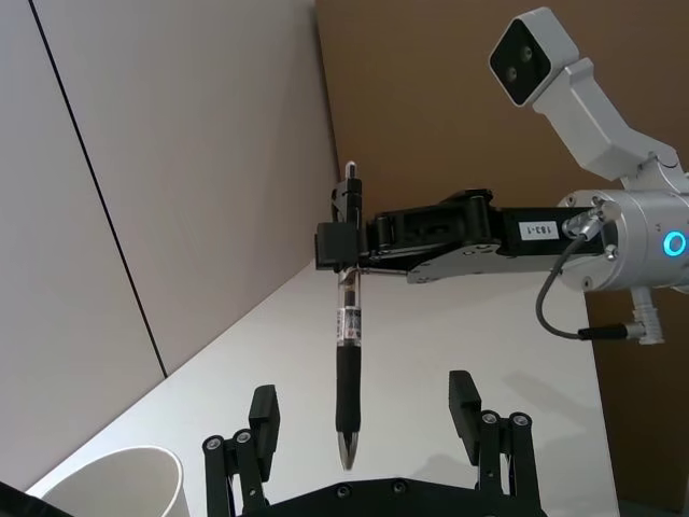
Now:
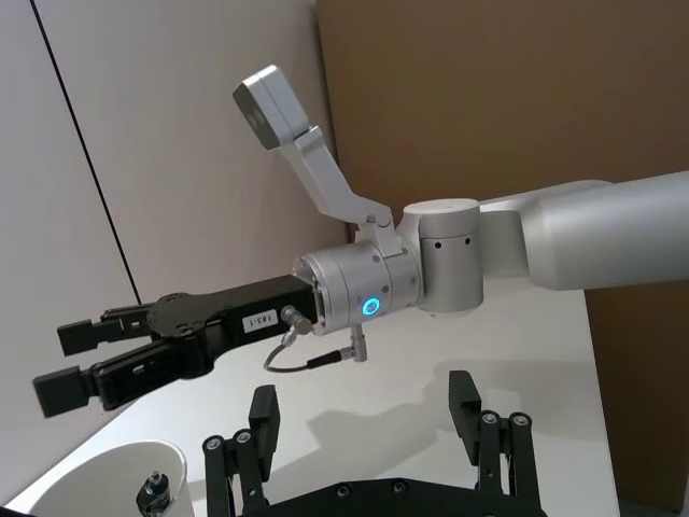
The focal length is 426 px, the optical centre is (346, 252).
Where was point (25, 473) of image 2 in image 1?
[24, 476]
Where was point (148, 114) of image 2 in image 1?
[147, 116]
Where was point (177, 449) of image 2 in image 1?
[173, 455]
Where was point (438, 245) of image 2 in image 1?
moved
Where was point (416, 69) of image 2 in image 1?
[415, 70]
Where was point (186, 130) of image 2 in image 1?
[186, 132]
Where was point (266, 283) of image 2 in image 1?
moved
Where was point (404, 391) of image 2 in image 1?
[404, 393]
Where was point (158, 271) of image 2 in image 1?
[158, 274]
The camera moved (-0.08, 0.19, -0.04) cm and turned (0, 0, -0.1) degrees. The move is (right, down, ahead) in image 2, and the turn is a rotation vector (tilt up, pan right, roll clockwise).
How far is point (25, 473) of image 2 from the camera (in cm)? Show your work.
Same point in image 1: (24, 476)
Lens distortion: small
Corrected for the turn = (24, 476) rotated by (0, 0, 0.1) degrees = (24, 475)
Parallax in y = 475 − 473 = 2 px, too small to triangulate
Depth by eye ≈ 42.3 cm
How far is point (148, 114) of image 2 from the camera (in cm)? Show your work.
Same point in image 1: (147, 116)
Lens distortion: small
Corrected for the turn = (147, 116) rotated by (0, 0, 0.1) degrees = (147, 116)
Parallax in y = 116 − 114 = 2 px, too small to triangulate
Depth by eye ≈ 54.6 cm
